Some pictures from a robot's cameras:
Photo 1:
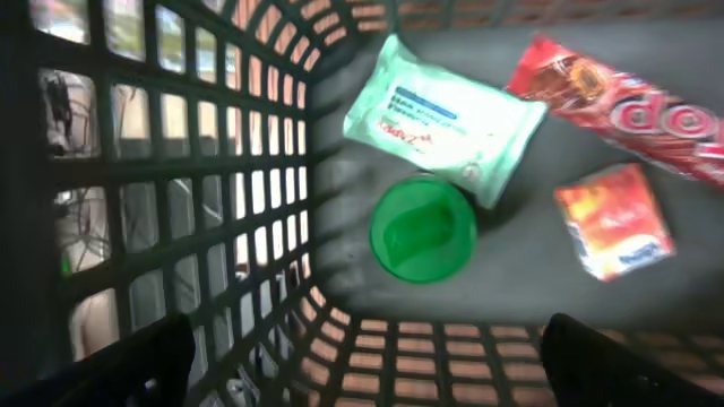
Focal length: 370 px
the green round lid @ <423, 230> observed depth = 0.222 m
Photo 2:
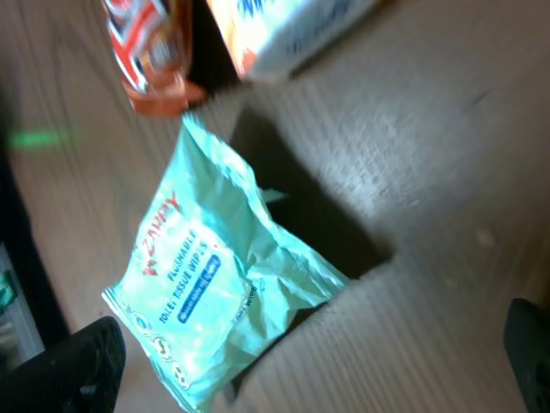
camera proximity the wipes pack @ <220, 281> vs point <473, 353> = point <473, 353>
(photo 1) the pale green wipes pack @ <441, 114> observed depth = 0.266 m
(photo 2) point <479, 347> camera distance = 0.107 m
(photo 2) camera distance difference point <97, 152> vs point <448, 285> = 0.126 m
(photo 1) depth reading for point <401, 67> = 0.267 m
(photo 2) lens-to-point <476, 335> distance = 0.107 m
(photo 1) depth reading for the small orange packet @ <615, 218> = 0.258 m
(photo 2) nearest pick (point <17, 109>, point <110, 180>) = point <110, 180>
